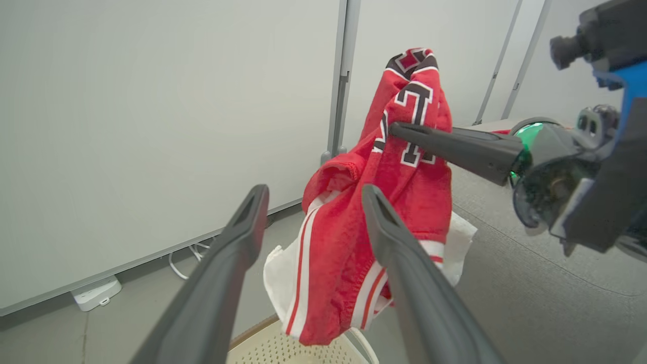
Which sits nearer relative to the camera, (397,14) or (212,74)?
(212,74)

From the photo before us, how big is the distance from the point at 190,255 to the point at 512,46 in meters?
1.75

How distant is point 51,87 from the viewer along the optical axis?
391 millimetres

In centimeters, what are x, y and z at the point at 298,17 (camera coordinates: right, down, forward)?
(-5.8, -38.3, 59.9)

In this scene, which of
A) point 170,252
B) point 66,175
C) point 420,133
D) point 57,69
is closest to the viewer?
point 420,133

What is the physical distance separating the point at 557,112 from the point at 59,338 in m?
2.00

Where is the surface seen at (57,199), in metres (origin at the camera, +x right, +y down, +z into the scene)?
(-0.518, 0.051, 0.459)

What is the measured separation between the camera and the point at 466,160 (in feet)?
0.48

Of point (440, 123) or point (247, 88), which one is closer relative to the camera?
point (440, 123)

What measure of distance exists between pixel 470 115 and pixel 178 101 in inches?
58.20

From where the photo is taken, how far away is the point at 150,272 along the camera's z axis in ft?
2.19

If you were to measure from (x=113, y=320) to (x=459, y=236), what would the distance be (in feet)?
2.46

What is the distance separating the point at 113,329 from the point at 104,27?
624 mm

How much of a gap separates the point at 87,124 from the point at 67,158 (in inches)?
2.96

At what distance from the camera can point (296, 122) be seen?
73.0cm

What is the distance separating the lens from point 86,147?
0.46 metres

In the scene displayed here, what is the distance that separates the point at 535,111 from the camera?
127.7 centimetres

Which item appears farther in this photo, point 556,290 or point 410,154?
point 556,290

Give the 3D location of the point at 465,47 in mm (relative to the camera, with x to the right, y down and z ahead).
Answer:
(639, -566, 1084)

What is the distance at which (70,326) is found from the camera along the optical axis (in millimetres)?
522

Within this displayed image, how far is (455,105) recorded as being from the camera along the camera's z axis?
1.25 meters

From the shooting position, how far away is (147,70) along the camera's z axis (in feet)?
1.53

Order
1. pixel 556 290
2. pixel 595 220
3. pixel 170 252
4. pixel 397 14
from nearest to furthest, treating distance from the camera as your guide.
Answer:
1. pixel 595 220
2. pixel 556 290
3. pixel 170 252
4. pixel 397 14
